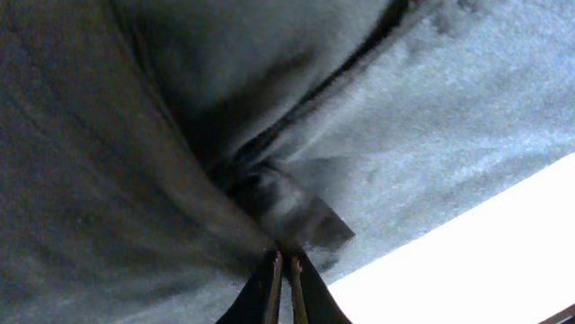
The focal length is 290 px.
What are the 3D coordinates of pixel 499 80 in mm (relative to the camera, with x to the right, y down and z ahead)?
(75, -29, 103)

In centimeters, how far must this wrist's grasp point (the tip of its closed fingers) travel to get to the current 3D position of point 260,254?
1.2

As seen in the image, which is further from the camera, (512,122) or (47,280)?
(512,122)

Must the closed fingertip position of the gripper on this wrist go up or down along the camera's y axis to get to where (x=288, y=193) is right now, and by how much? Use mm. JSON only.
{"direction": "up", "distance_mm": 23}

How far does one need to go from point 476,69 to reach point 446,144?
2.9cm

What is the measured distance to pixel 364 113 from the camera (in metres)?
0.094

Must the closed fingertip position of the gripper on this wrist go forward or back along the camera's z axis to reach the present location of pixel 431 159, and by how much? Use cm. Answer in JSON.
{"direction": "forward", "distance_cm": 2.2}

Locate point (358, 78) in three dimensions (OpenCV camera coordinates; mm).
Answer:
(21, -25, 87)

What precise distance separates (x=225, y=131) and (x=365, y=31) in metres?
0.048

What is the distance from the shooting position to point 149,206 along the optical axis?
92 mm

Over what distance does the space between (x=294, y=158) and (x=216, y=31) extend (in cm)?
4.5

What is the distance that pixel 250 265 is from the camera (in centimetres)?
10.6

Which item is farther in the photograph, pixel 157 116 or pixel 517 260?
pixel 517 260

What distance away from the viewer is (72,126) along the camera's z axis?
0.243 feet

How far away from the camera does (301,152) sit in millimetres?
95

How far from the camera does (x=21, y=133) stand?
71 mm

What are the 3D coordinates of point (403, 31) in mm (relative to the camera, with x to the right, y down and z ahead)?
(33, -38, 84)

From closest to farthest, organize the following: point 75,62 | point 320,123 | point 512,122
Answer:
point 75,62, point 320,123, point 512,122

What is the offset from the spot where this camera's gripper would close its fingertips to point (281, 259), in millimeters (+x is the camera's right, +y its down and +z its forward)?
(-1, 0, 5)

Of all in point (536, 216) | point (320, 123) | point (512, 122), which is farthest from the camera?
point (536, 216)

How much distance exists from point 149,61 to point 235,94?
2.3 centimetres

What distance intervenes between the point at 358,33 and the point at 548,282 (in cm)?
25.6

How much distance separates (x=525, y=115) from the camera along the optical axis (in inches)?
4.60

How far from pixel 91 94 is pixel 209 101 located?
28mm

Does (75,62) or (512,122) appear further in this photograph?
(512,122)

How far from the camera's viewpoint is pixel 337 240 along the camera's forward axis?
0.119 meters

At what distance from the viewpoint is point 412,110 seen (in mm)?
100
